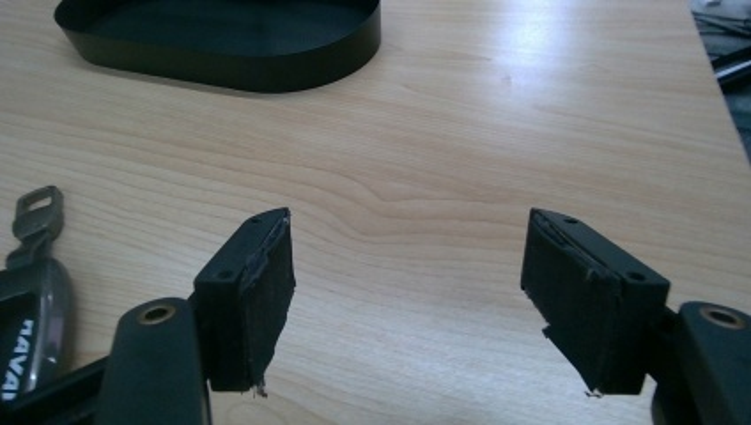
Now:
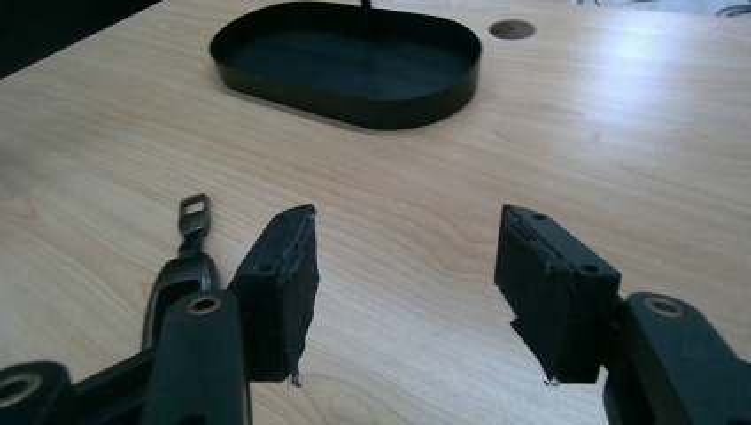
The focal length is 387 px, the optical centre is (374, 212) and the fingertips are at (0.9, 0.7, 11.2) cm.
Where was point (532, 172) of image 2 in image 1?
[445, 120]
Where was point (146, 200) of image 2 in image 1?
out of view
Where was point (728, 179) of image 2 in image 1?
[634, 109]
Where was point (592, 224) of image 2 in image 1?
[513, 165]
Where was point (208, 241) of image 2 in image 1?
[59, 243]
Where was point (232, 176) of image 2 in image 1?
[94, 161]
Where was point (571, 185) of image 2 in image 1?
[486, 129]
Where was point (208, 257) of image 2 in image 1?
[54, 262]
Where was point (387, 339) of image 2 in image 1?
[295, 325]
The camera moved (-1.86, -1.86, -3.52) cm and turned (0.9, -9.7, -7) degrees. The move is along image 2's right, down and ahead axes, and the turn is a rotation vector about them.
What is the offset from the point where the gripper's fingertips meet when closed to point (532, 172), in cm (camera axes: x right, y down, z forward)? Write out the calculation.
In image 1: (445, 120)
Lens distortion: small
Corrected for the turn = (445, 120) rotated by (-0.9, 9.7, 7) degrees = (526, 136)
Parallax in y = 136 - 172 = -36 px
Pixels from centre = 136 - 212 = -76 px
Depth = (focal length * move down - pixels from centre * move ahead) / parallax = (387 * (-1.86) - (-76) * (-3.52)) / (-36) = (-719.82 - 267.52) / (-36) = -987.34 / (-36) = 27.4 cm
Right of the camera = (x - centre x) * depth / focal length = (532 - 374) * 27.4 / 387 = 11.2 cm
Down from the camera = (y - centre y) * depth / focal length = (172 - 212) * 27.4 / 387 = -2.8 cm
Offset = (right, down, depth) - fingertips = (11.2, -2.8, 27.4) - (0.9, 0.7, 11.2) = (10.3, -3.5, 16.2) cm
Is that point where the fingertips would close? no
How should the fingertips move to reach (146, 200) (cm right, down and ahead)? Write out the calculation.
In image 1: out of view, so can't triangulate
Depth by eye: about 30.2 cm
Right of the camera: about -18.0 cm
Down from the camera: about -0.9 cm
Offset = (right, down, depth) - fingertips = (-18.0, -0.9, 30.2) - (0.9, 0.7, 11.2) = (-18.9, -1.6, 19.0) cm
Is that point where the fingertips would close? no
